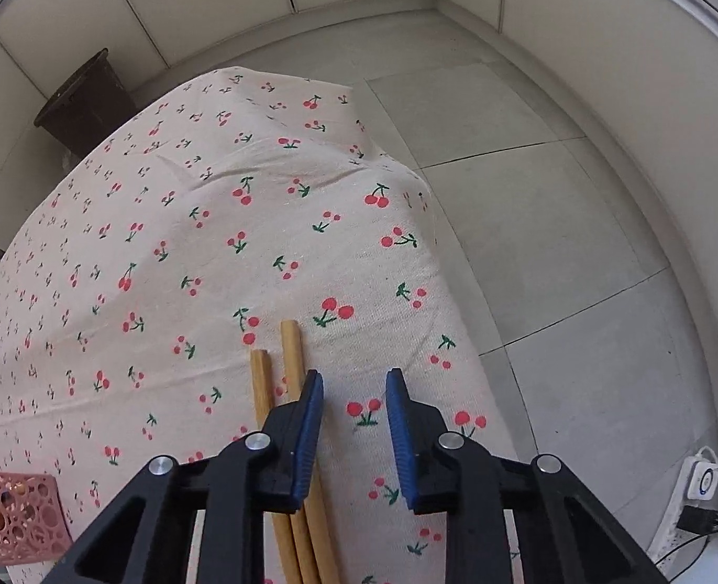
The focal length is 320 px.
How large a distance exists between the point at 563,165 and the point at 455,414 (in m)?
0.54

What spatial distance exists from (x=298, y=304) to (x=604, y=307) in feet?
1.43

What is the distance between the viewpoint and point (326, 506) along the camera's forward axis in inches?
4.34

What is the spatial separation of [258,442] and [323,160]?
15.1cm

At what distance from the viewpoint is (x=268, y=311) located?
0.14 meters

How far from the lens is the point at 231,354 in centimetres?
13.9

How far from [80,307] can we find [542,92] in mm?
832

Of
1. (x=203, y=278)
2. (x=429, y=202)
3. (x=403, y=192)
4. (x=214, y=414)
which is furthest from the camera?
(x=429, y=202)

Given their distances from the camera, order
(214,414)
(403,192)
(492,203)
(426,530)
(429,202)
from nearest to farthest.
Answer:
(426,530), (214,414), (403,192), (429,202), (492,203)

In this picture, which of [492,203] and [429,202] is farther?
[492,203]

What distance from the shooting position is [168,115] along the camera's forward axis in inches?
8.57

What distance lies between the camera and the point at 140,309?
15.1 centimetres

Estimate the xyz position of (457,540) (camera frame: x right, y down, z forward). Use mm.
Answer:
(19, 48, 47)

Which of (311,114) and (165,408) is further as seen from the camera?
(311,114)

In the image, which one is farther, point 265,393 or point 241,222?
point 241,222

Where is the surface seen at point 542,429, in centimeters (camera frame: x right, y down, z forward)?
(22.9, 16.8, 32.7)

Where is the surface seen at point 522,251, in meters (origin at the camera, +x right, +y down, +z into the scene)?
(0.229, -0.057, 0.411)

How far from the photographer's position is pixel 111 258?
6.53 inches

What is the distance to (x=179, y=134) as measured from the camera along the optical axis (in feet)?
0.66

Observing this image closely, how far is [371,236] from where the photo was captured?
152mm

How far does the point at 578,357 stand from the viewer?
1.143ft

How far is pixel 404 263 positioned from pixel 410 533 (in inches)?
4.61

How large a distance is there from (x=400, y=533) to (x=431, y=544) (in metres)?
0.01
